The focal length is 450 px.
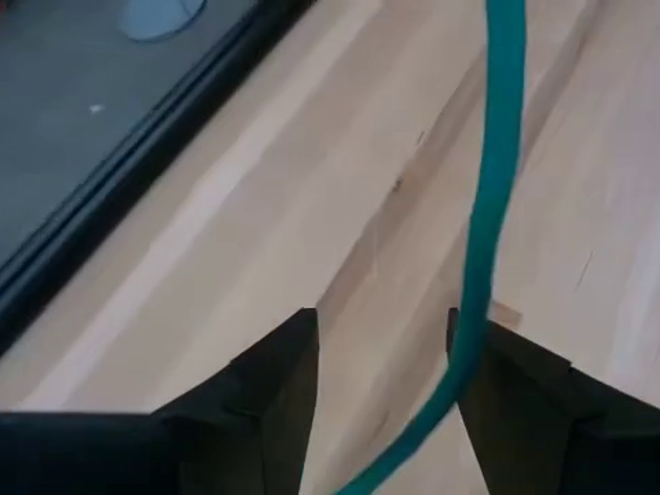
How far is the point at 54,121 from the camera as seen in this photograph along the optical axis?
1.696m

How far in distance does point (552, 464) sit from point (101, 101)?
6.454 feet

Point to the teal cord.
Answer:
[488,235]

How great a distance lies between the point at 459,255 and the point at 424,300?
0.030m

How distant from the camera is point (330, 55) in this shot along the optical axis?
1.026 ft

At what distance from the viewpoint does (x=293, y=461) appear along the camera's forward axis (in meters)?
0.078

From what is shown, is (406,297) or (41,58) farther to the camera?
(41,58)

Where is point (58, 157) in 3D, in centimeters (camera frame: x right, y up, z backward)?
(-97.0, 32.2, -158.1)

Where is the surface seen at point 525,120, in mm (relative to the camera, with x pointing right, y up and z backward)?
(111, 72, -252)

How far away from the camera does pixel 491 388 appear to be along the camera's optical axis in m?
0.078

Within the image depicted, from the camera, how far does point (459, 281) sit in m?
0.213

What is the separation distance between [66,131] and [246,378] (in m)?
1.910

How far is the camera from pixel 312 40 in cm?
32.4

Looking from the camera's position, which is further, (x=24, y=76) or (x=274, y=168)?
(x=24, y=76)

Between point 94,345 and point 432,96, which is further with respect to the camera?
point 432,96

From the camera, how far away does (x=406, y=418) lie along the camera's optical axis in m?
0.188

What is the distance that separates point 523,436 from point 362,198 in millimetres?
189

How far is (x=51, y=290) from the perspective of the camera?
0.258m
